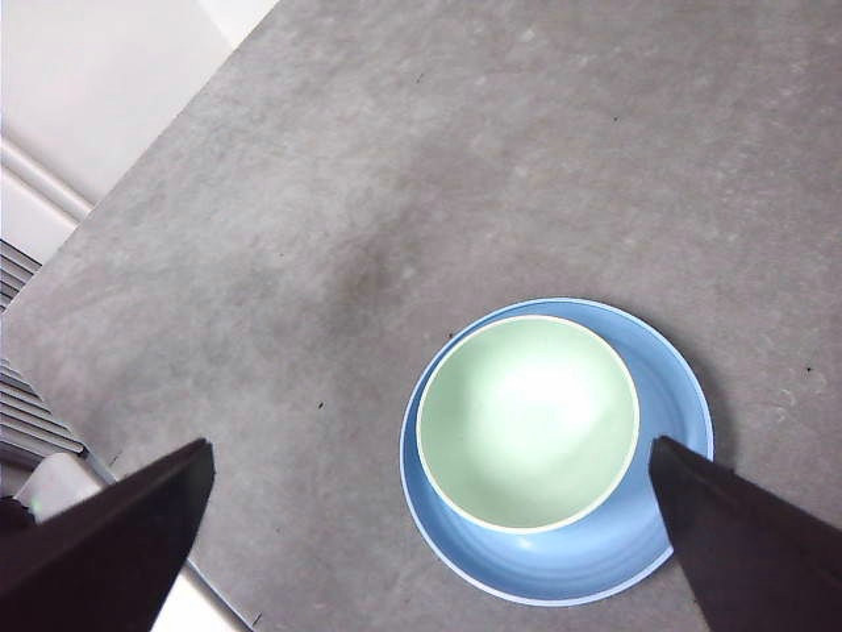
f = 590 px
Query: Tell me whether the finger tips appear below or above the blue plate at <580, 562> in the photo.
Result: above
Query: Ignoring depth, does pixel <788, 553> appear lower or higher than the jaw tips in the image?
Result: lower
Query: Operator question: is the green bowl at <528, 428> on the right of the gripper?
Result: yes
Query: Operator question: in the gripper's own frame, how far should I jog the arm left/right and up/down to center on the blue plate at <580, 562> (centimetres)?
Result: right by 8.8 centimetres and down by 19.5 centimetres
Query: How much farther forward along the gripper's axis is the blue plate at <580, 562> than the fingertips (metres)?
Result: about 0.173 metres
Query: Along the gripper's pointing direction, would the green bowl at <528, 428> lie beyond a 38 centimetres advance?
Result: no
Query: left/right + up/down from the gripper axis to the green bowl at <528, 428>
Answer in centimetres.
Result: right by 6.6 centimetres and down by 14.8 centimetres
